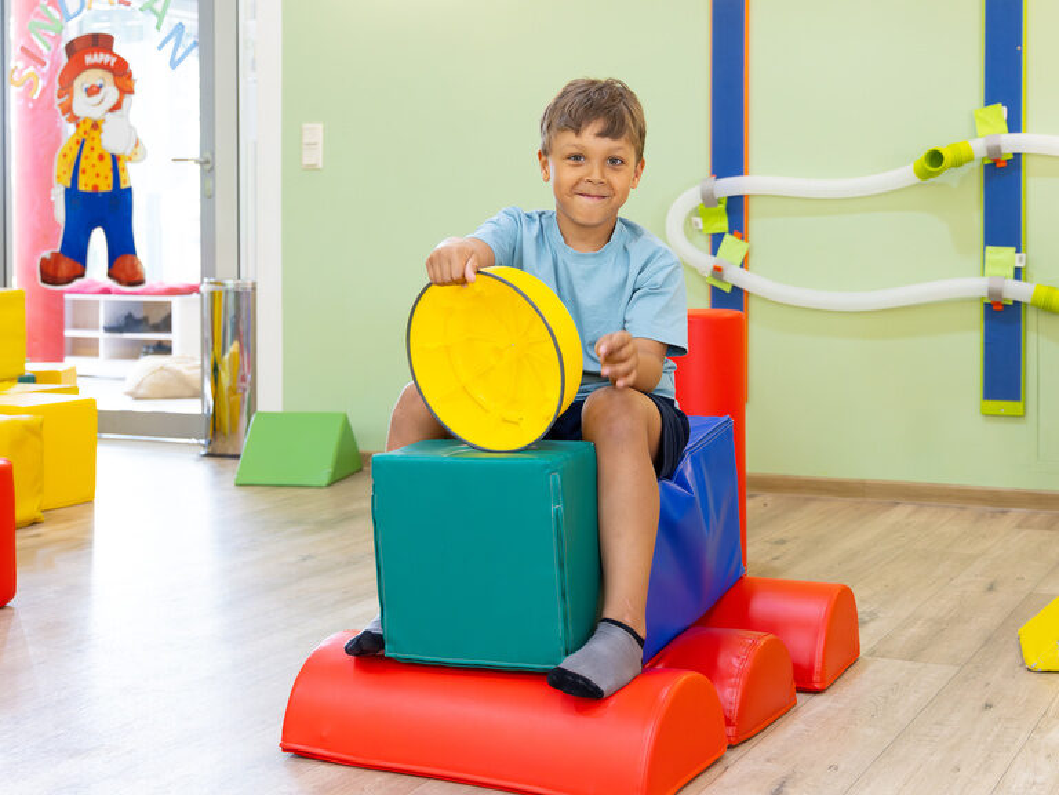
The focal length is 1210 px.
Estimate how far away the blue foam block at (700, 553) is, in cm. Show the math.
Opposite edges: (693, 416), (667, 645)
True size ≈ 33.0 cm
Size in the image = √((693 - 667)² + (645 - 416)²) = 230 px
Distance from the camera = focal length × true size / size in the image = 1210 × 33.0 / 230 = 173.6 cm
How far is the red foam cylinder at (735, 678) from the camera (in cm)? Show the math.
Opposite edges: (688, 630), (778, 718)
True size ≈ 16.7 cm
Size in the image = √((778 - 688)² + (718 - 630)²) = 126 px
Distance from the camera = focal length × true size / size in the image = 1210 × 16.7 / 126 = 160.4 cm
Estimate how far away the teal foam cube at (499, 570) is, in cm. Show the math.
Opposite edges: (453, 440), (453, 666)
True size ≈ 27.1 cm
Size in the image = 666 - 440 = 226 px
Distance from the camera = focal length × true size / size in the image = 1210 × 27.1 / 226 = 145.1 cm
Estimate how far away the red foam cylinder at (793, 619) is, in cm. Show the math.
Opposite edges: (700, 623), (859, 623)
True size ≈ 23.8 cm
Size in the image = 859 - 700 = 159 px
Distance from the camera = focal length × true size / size in the image = 1210 × 23.8 / 159 = 181.1 cm
